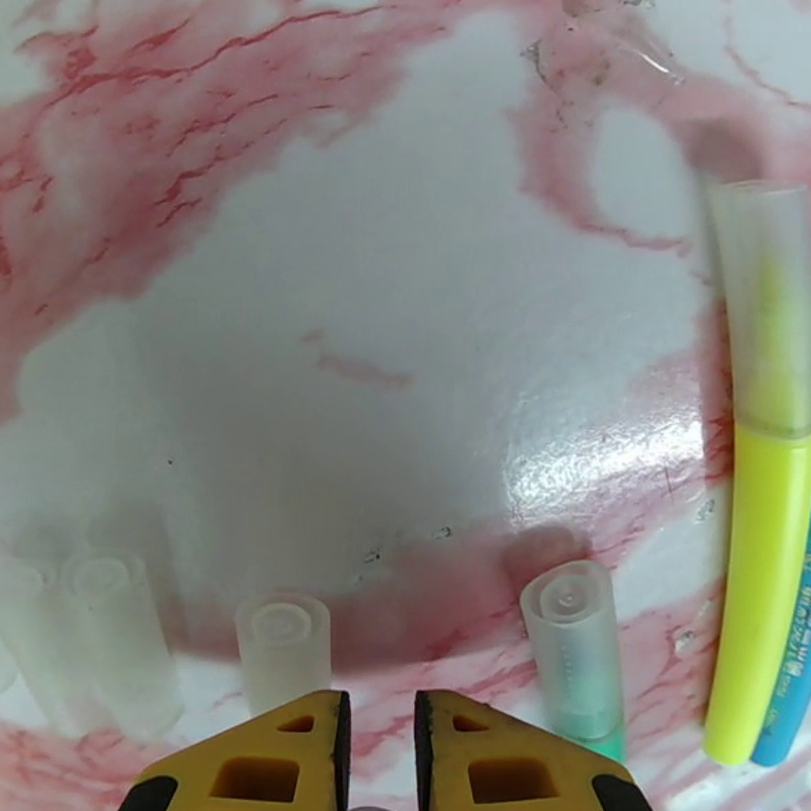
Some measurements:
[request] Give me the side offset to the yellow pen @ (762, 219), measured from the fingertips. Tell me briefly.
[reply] For the yellow pen: 1.9 inches to the right.
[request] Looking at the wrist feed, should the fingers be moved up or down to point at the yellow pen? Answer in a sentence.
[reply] The gripper should go up.
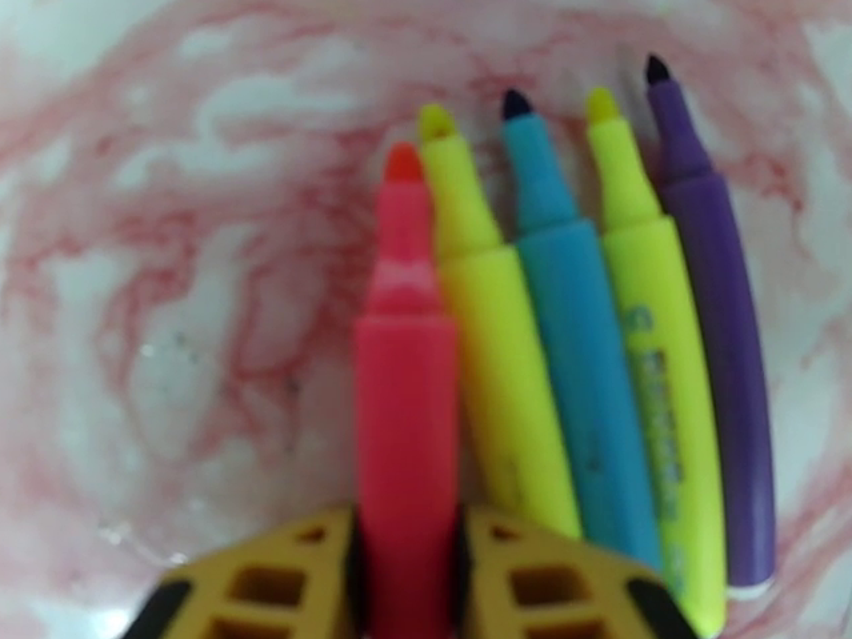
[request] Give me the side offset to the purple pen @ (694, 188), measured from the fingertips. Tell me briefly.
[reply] For the purple pen @ (694, 188): 1.9 inches to the right.
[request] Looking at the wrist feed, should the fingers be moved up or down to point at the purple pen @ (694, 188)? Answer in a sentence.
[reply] The gripper should go up.
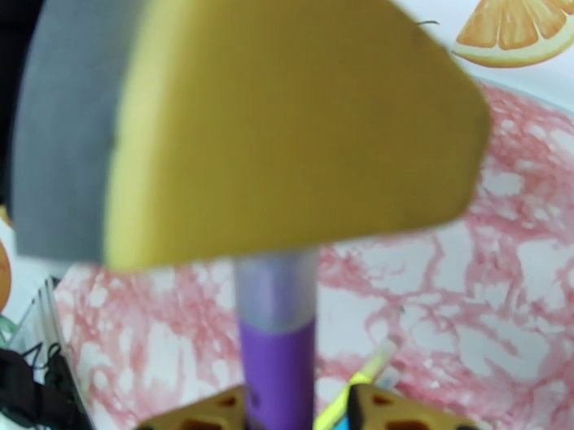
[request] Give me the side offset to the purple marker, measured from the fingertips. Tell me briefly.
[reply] For the purple marker: 0.2 inches to the left.
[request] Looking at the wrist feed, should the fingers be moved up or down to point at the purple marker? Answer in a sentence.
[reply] The gripper should go up.
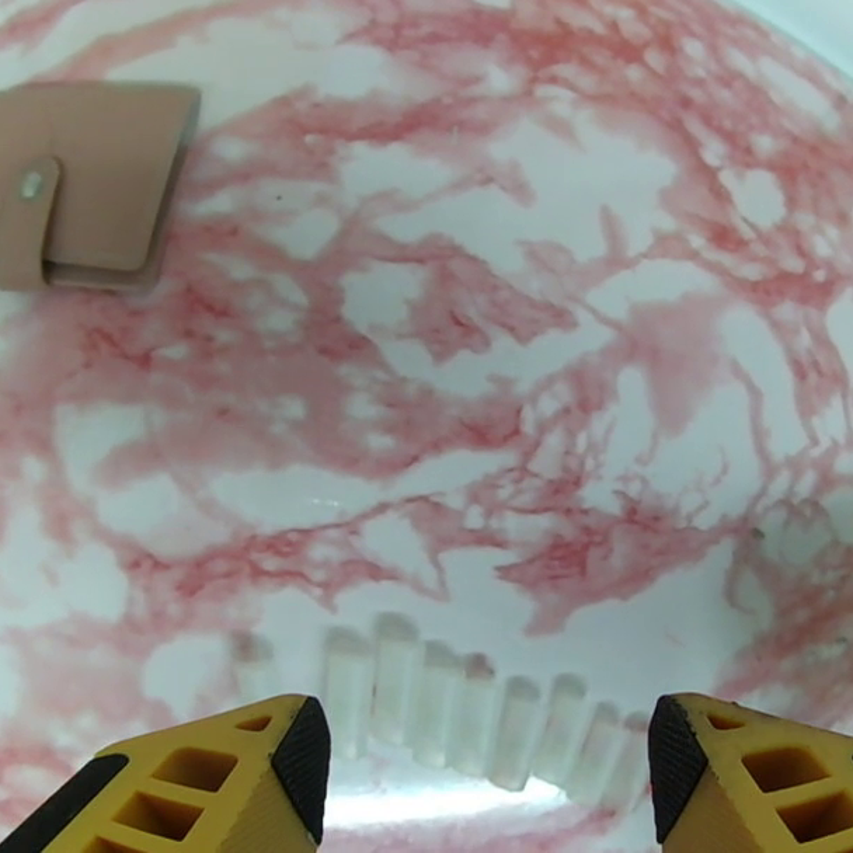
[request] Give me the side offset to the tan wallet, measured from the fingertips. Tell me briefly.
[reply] For the tan wallet: 5.8 inches to the left.
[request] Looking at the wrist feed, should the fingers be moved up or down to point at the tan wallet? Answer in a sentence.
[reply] The gripper should go up.
